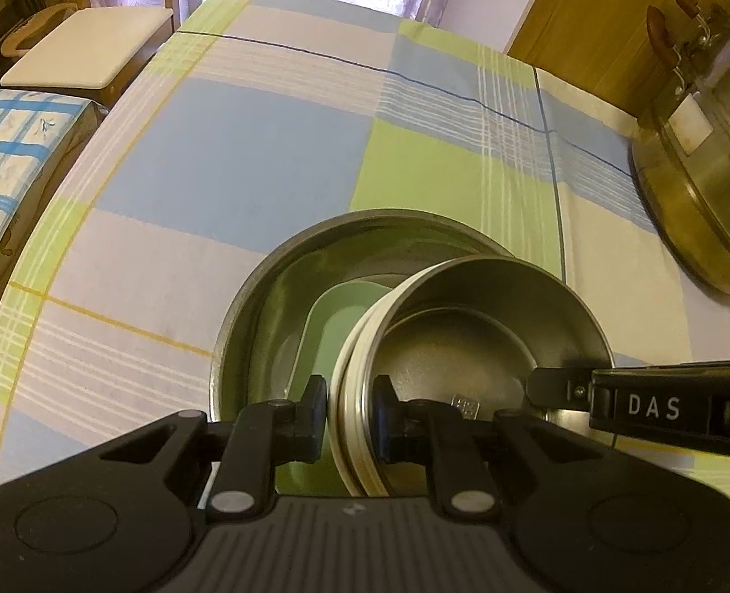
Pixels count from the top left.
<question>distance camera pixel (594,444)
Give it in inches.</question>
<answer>About 2.9 inches</answer>
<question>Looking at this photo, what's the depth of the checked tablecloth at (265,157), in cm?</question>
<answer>About 28.5 centimeters</answer>
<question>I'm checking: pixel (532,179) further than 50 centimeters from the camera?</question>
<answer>Nope</answer>
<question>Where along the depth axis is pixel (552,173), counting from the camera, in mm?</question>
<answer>About 348 millimeters</answer>
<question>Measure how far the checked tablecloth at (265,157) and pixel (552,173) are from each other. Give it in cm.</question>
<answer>About 26.0 centimeters</answer>
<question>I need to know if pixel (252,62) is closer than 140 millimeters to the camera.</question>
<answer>Nope</answer>
